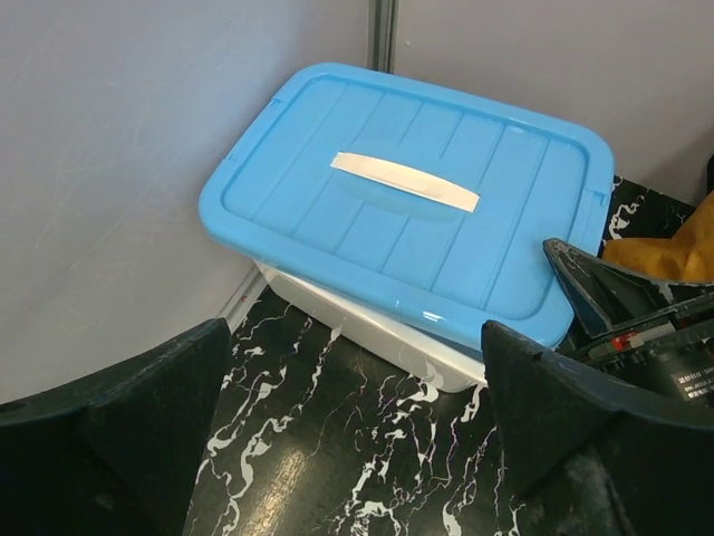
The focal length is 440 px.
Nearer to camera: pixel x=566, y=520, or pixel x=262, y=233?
Pixel x=566, y=520.

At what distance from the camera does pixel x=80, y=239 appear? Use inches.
12.9 in.

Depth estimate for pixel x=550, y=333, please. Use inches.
12.1 in.

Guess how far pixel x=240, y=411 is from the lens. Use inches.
19.3 in.

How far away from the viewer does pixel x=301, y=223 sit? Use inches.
14.7 in.

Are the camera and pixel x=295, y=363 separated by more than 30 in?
No.

